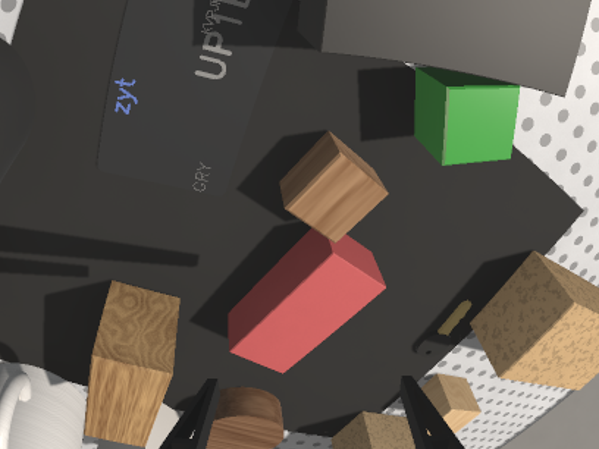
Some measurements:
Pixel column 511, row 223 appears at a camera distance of 20.1 cm.
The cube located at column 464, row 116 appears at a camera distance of 13.3 cm.
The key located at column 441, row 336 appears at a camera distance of 23.9 cm.
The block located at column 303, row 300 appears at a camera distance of 17.5 cm.
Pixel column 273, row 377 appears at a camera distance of 24.5 cm.
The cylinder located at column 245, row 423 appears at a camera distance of 23.4 cm.
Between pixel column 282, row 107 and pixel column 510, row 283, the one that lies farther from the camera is pixel column 510, row 283.
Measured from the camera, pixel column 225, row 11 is 13.1 cm away.
